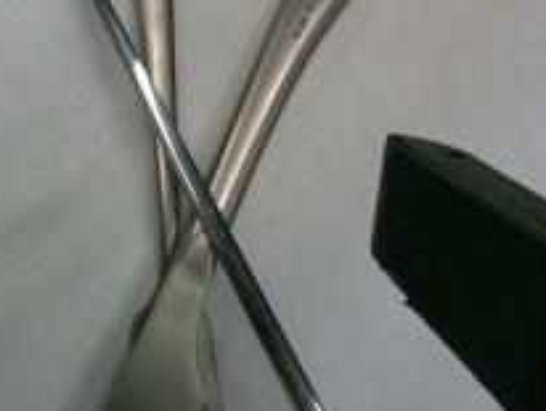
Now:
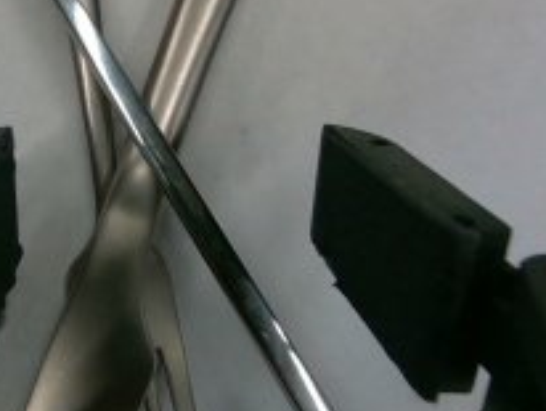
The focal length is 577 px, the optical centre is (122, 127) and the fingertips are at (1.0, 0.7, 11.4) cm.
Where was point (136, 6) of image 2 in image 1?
[201, 119]
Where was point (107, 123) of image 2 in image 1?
[176, 202]
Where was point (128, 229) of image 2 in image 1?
[187, 289]
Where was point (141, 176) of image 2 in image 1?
[200, 245]
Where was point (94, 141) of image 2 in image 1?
[164, 219]
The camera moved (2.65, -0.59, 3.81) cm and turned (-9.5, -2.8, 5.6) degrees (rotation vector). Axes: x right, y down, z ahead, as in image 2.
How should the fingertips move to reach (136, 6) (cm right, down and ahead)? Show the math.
Match in image 1: (201, 119)
Lens distortion: small
Corrected for the turn = (201, 119) rotated by (9.5, 2.8, -5.6) degrees = (226, 13)
Shift in x = 226 − 136 = 90 px
Pixels from centre = 226 − 122 = 104 px
Depth = (focal length × move right − pixels from centre × move ahead) ÷ shift = (577 × 2.65 − 104 × 3.81) ÷ 90 = (1529.05 − 396.24) ÷ 90 = 1132.81 ÷ 90 = 12.6 cm
Right of the camera = (x − centre x) × depth ÷ focal length = (136 − 122) × 12.6 ÷ 577 = 0.3 cm
Down from the camera = (y − centre y) × depth ÷ focal length = (6 − 127) × 12.6 ÷ 577 = -2.6 cm
Offset = (right, down, depth) − fingertips = (0.3, -2.6, 12.6) − (1.0, 0.7, 11.4) = (-0.7, -3.3, 1.2) cm
Is that point where the fingertips would close? no
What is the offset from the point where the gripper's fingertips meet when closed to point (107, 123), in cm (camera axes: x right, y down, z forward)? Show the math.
Match in image 1: (176, 202)
Lens distortion: small
Corrected for the turn = (176, 202) rotated by (9.5, 2.8, -5.6) degrees = (207, 99)
Shift in x = 207 − 107 = 100 px
Pixels from centre = 207 − 122 = 85 px
Depth = (focal length × move right − pixels from centre × move ahead) ÷ shift = (577 × 2.65 − 85 × 3.81) ÷ 100 = (1529.05 − 323.85) ÷ 100 = 1205.2 ÷ 100 = 12.1 cm
Right of the camera = (x − centre x) × depth ÷ focal length = (107 − 122) × 12.1 ÷ 577 = -0.3 cm
Down from the camera = (y − centre y) × depth ÷ focal length = (123 − 127) × 12.1 ÷ 577 = -0.1 cm
Offset = (right, down, depth) − fingertips = (-0.3, -0.1, 12.1) − (1.0, 0.7, 11.4) = (-1.3, -0.8, 0.7) cm
Is that point where the fingertips would close? maybe
